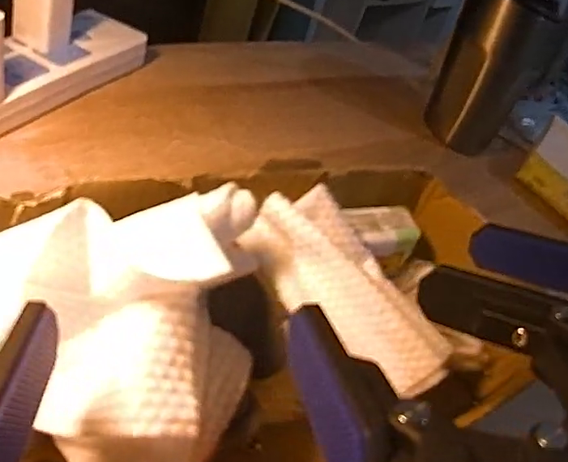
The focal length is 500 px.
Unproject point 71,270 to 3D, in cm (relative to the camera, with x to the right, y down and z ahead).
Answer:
(-5.9, 1.2, 13.1)

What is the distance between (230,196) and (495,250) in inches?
4.31

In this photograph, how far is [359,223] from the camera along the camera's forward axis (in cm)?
24.0

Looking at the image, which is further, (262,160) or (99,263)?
(262,160)

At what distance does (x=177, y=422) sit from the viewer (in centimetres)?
12.6

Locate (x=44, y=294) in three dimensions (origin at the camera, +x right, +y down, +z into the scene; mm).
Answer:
(-66, 19, 127)

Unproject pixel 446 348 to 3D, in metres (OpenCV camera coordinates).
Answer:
(0.071, 0.050, 0.202)

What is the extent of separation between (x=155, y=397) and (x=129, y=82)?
0.981 feet

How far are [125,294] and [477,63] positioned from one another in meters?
0.371

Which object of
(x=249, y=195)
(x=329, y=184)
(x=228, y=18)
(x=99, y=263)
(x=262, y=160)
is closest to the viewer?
(x=99, y=263)

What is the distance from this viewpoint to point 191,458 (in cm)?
13.8

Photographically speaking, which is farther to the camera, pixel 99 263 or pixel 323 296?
pixel 323 296

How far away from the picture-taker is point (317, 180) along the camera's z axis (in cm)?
23.3

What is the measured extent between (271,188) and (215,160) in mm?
117

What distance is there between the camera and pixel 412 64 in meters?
0.572

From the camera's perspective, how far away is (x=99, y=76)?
0.336 meters

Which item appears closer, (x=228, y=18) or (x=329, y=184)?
(x=329, y=184)

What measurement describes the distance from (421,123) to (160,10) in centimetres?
70.2

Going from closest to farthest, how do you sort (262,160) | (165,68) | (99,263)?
(99,263), (262,160), (165,68)

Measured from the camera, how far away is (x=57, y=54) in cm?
31.1

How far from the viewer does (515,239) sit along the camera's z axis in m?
0.184

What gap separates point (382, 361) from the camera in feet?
0.603

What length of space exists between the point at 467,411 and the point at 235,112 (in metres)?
0.269
